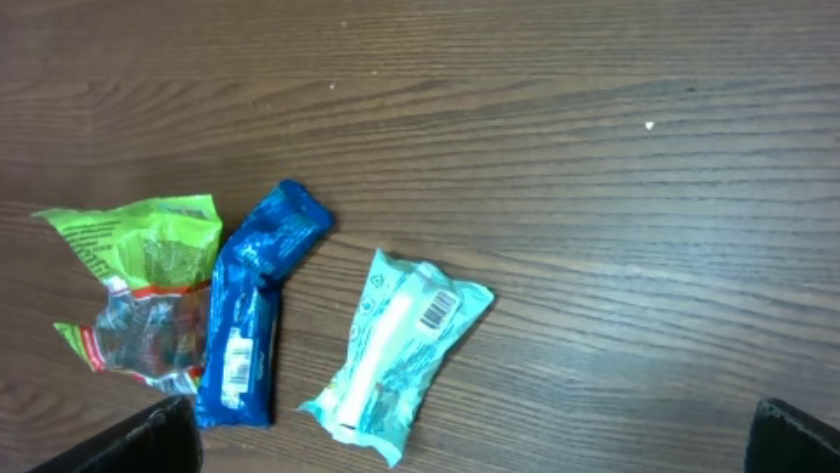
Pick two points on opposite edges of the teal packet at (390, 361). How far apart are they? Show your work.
Real size ~ 11.9 cm
Edges: (350, 443), (437, 269)
Size in the image = sqrt((437 - 350)**2 + (443 - 269)**2) = 195 px
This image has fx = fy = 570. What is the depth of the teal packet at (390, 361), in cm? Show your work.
Distance = focal length * real size / size in the image = 570 * 11.9 / 195 = 34.8 cm
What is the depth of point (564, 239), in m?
0.361
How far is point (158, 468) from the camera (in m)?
0.083
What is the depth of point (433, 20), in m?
0.424
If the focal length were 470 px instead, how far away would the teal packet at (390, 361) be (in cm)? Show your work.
Distance = focal length * real size / size in the image = 470 * 11.9 / 195 = 28.7 cm
